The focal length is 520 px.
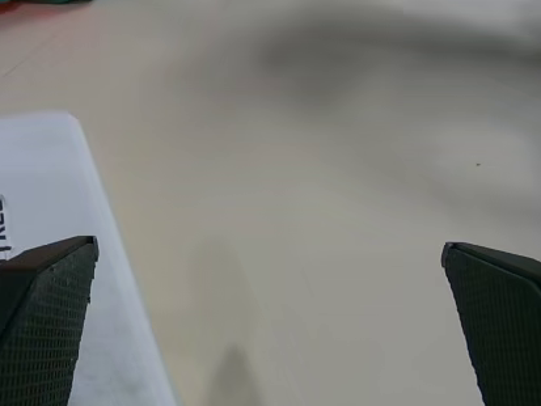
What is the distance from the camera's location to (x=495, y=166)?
0.28 m

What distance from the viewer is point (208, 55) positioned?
0.35m

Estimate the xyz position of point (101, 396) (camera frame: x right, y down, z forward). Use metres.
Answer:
(-0.044, 0.050, 0.128)

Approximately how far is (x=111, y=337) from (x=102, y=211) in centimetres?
5.6

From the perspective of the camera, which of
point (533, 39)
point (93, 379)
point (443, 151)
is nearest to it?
point (93, 379)

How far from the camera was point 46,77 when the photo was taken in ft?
1.07

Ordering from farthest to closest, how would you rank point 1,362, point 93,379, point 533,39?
point 533,39, point 93,379, point 1,362

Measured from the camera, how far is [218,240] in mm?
220

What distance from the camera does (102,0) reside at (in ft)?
1.38

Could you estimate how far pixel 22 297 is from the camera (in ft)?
0.22

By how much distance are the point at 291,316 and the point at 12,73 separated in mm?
257

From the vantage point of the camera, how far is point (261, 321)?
0.19 meters

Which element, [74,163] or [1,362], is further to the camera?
[74,163]

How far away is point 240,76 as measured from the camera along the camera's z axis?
33.3cm

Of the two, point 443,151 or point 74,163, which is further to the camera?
point 443,151

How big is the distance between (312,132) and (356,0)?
8.09 inches

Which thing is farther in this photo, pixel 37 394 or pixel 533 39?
pixel 533 39

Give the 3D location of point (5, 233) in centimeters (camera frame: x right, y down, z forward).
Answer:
(-9.0, 1.0, 16.9)

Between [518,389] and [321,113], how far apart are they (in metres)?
0.24

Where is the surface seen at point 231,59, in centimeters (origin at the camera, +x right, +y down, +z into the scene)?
(-2.7, -9.7, 35.2)

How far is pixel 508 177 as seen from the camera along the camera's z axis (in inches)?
10.80

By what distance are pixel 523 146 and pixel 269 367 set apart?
0.21 m
